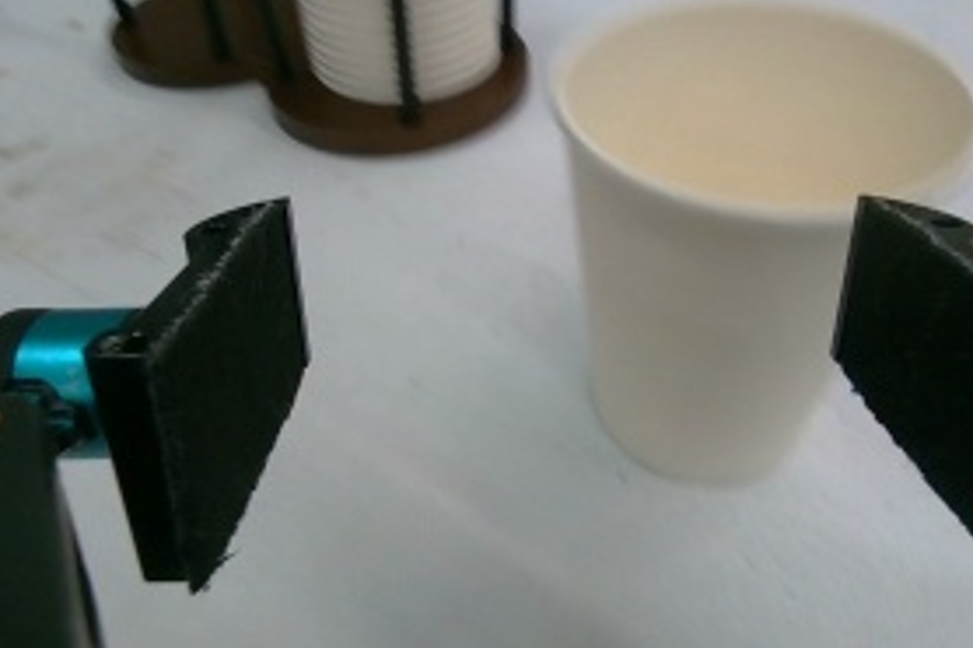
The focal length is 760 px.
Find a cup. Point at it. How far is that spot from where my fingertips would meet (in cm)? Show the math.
Where the fingertips would meet: at (570, 331), depth ≈ 11.2 cm
Cup: at (750, 110), depth ≈ 17.1 cm
Ahead = object depth - fingertip depth = 17.1 - 11.2 = 5.9 cm
Right of the fingertips ≈ 4.5 cm
Down from the fingertips ≈ -4.6 cm
Straight-line distance = √(ahead² + right² + down²) = √(5.9² + 4.5² + (-4.6)²) = 8.7 cm
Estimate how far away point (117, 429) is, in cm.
6.9
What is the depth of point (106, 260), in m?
0.246
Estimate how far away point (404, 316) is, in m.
0.223
